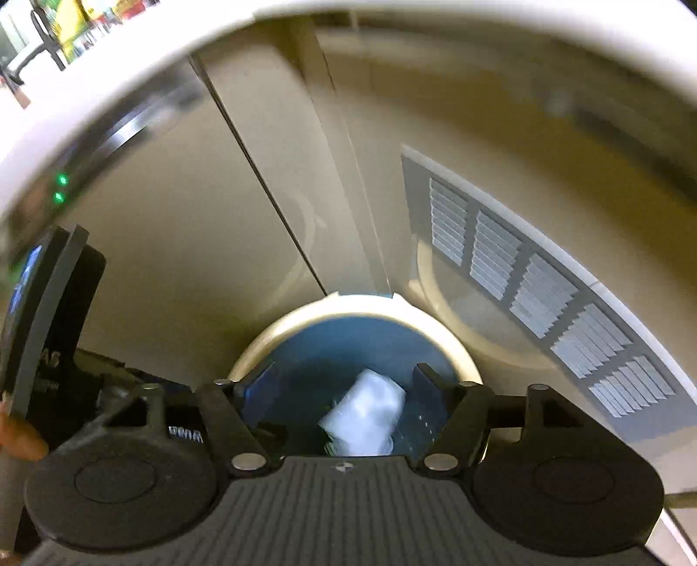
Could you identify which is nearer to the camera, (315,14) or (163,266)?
(315,14)

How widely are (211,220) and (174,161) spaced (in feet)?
0.22

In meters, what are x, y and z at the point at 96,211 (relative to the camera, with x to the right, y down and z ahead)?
(-0.187, -0.059, 0.185)

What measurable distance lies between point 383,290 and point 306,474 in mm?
396

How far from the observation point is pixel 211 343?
35.6cm

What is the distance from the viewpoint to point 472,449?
2.40 inches

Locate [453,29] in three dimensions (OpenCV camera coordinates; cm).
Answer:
(4.0, -9.8, 8.8)

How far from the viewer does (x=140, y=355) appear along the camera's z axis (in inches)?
11.68

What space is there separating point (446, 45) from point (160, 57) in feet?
0.56

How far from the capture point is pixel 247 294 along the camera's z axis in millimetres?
342

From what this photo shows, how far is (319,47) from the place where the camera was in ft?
0.55

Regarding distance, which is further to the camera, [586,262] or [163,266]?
[163,266]

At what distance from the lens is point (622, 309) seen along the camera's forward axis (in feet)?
0.34

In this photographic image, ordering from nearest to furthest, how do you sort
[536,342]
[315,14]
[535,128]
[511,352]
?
[535,128], [315,14], [536,342], [511,352]

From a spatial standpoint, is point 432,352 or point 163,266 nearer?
point 163,266

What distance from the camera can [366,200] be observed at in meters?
0.30

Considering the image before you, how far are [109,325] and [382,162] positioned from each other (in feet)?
0.92

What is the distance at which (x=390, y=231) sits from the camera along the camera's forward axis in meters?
0.30

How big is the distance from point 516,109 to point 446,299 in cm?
20.8

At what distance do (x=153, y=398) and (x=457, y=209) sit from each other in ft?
0.59

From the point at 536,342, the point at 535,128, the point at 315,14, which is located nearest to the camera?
the point at 535,128

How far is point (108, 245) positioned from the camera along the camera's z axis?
207 mm

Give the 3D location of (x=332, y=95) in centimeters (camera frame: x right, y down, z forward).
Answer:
(-1.1, -14.3, 20.7)
